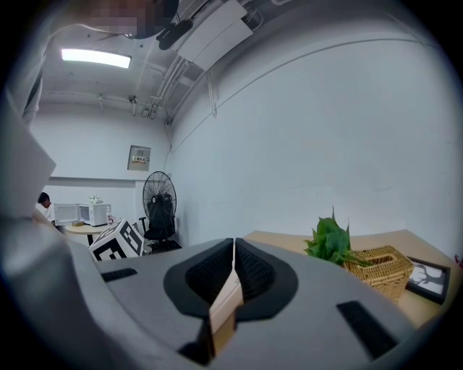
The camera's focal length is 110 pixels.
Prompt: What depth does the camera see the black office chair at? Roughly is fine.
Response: 137 cm

